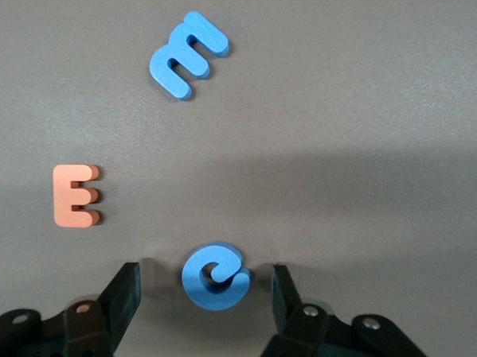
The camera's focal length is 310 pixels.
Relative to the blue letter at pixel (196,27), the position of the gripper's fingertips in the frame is lower.
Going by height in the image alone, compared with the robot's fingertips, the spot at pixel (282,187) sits higher.
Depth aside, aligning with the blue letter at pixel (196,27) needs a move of 3 mm to the left and 130 mm up.
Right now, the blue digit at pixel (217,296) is 17 mm from the gripper tips.
